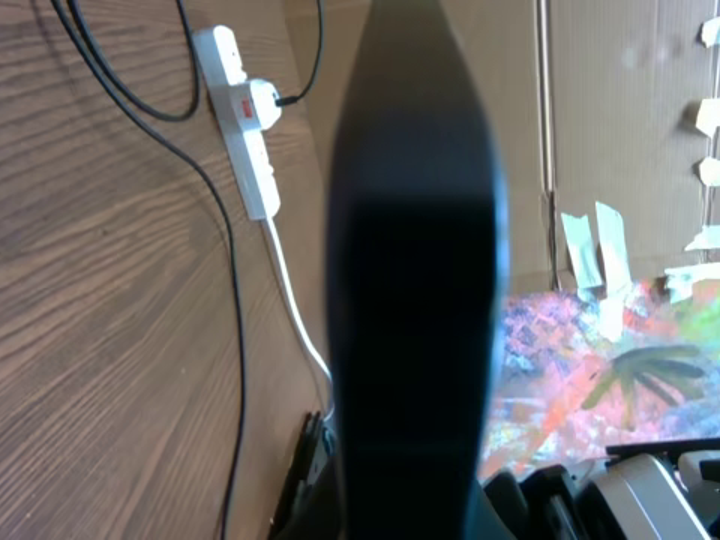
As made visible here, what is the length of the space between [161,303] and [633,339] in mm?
1032

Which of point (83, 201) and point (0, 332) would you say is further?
point (83, 201)

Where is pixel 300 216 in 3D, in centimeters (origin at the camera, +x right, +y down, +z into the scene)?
(-9.2, -8.5, 79.0)

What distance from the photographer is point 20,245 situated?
27.7cm

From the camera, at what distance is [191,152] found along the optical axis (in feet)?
1.546

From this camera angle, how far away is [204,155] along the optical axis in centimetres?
49.7

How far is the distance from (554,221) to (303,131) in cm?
52.3

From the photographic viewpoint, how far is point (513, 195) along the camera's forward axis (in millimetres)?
951

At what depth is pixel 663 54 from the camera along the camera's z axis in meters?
0.814

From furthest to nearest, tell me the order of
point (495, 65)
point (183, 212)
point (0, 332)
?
point (495, 65), point (183, 212), point (0, 332)

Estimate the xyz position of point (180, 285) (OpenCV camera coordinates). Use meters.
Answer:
(-0.149, 0.013, 0.423)

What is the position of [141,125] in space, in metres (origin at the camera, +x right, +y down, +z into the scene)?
(-0.167, -0.112, 0.391)

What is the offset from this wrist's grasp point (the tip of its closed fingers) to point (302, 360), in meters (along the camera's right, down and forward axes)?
(-0.088, 0.094, 0.605)

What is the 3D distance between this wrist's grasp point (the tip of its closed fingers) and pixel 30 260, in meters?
0.268

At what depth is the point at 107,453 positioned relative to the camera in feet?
1.039

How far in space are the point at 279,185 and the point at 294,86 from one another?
0.242 metres

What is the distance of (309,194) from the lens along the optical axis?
0.858 meters

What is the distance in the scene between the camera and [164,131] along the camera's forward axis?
433 millimetres

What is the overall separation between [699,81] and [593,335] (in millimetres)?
554

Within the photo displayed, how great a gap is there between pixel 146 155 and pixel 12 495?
0.250 m

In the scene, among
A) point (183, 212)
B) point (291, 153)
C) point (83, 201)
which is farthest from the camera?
point (291, 153)

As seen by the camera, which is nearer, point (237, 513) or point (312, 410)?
point (237, 513)

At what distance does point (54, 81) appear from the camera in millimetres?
318

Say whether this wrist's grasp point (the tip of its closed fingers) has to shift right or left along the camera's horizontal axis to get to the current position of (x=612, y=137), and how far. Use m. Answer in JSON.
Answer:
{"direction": "right", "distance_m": 0.472}

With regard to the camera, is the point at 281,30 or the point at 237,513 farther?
the point at 281,30

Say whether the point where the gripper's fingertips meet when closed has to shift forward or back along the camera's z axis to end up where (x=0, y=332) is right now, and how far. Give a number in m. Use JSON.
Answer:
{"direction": "forward", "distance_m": 0.165}

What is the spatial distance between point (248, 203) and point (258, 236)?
0.047m
